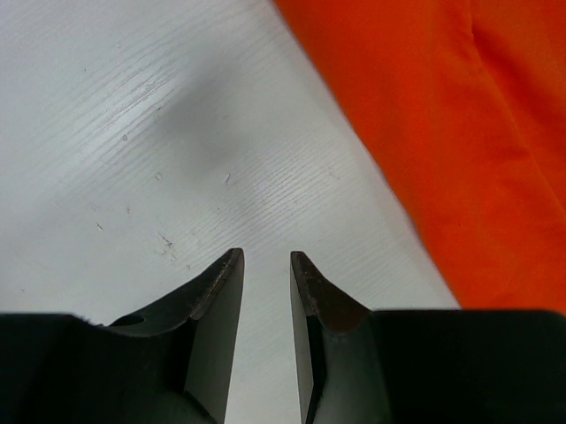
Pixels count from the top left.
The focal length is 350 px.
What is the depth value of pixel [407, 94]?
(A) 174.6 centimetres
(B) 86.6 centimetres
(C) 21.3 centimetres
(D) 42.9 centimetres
C
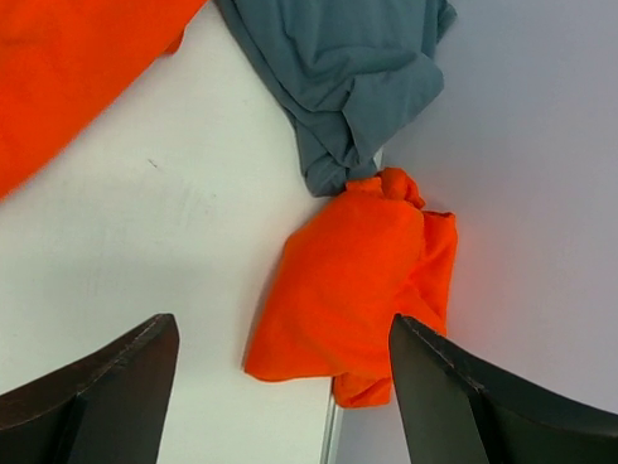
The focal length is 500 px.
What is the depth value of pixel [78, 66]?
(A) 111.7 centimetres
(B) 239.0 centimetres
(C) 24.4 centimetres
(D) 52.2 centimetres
C
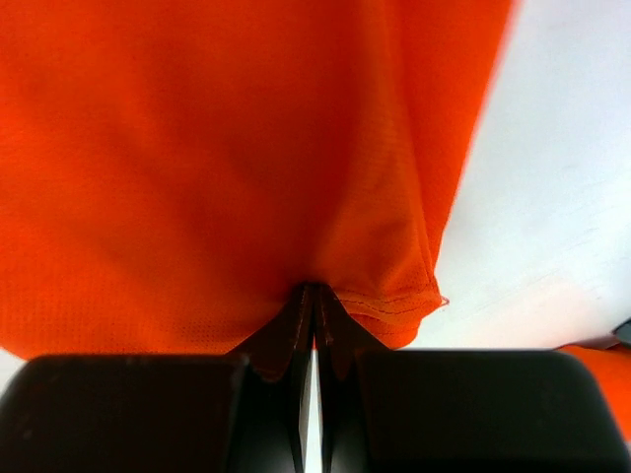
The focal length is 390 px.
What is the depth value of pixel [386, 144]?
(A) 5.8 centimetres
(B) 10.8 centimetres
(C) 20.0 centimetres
B
